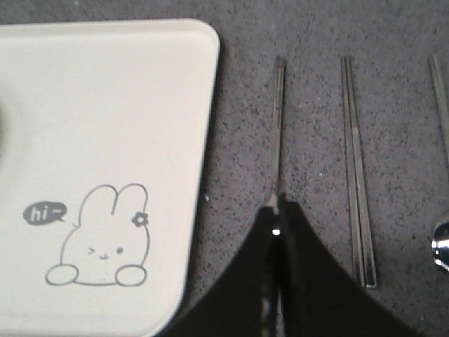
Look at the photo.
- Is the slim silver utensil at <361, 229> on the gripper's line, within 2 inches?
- no
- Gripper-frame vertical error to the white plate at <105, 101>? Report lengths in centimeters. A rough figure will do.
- 4 centimeters down
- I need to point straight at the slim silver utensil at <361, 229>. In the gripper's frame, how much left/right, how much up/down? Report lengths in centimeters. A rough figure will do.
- 5 centimeters right, 9 centimeters down
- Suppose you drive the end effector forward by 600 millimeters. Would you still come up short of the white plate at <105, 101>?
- no
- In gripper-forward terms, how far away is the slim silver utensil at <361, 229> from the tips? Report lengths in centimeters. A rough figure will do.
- about 14 centimeters
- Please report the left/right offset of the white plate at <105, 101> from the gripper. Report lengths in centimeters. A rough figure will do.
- 14 centimeters left
